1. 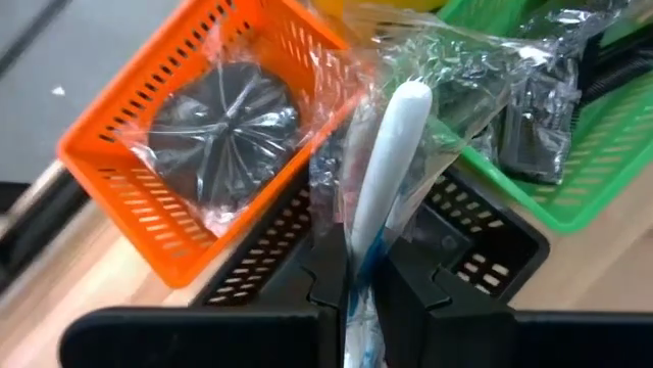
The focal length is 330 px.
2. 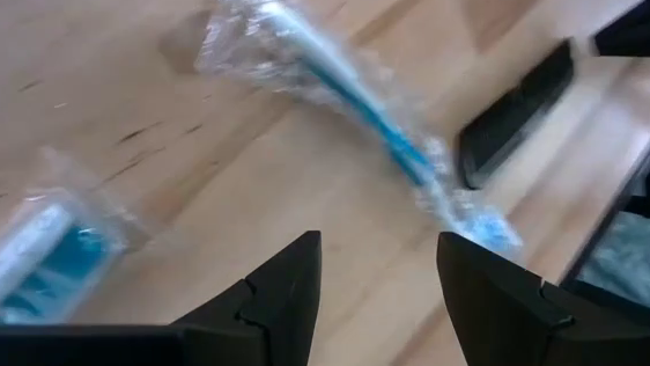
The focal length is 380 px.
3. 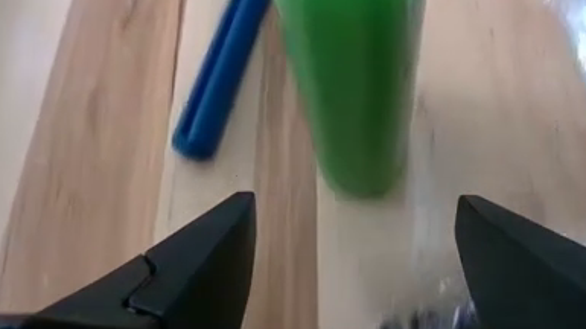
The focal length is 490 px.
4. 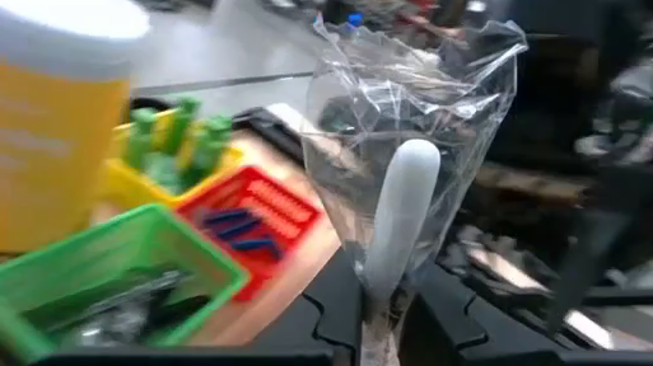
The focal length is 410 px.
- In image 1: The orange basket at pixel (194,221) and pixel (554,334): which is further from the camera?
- The orange basket at pixel (194,221).
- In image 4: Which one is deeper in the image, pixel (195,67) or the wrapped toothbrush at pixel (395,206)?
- Pixel (195,67).
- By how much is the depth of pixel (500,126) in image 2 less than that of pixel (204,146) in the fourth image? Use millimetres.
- 296 mm.
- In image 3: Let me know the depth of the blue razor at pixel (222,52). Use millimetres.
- 153 mm.
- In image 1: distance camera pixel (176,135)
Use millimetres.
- 194 mm.
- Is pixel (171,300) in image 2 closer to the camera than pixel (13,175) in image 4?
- Yes.
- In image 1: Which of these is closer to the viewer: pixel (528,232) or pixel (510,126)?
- Pixel (528,232).
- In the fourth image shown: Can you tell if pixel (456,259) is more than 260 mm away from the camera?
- Yes.
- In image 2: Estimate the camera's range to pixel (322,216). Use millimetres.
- 140 mm.
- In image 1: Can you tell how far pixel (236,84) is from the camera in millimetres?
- 191 mm.
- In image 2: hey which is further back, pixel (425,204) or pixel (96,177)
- Pixel (425,204).
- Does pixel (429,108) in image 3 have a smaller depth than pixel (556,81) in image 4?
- Yes.
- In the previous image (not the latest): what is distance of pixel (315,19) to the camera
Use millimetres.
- 69 mm.
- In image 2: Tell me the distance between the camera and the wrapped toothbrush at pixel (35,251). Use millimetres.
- 88 mm.
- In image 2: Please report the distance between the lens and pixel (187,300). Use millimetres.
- 119 mm.
